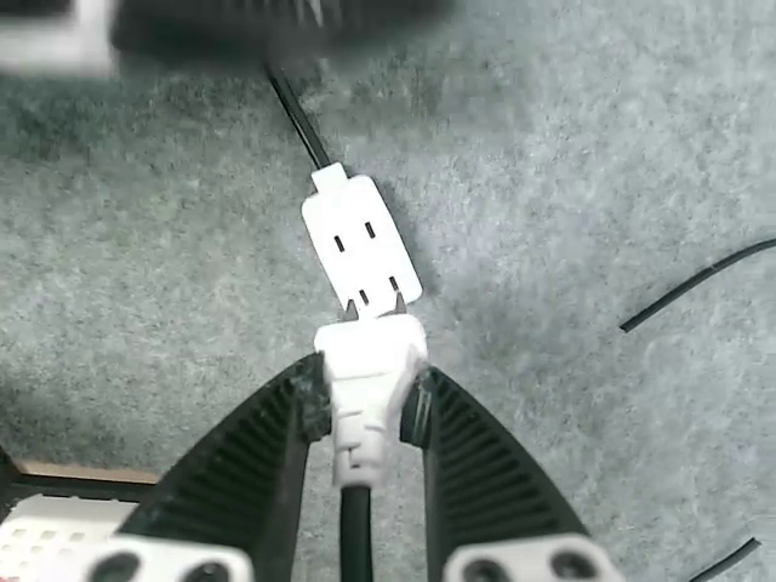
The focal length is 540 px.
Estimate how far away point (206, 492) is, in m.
0.087
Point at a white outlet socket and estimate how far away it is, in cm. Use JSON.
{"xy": [360, 249], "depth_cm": 19.0}
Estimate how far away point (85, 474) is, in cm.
22.5
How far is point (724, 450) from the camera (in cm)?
25.2
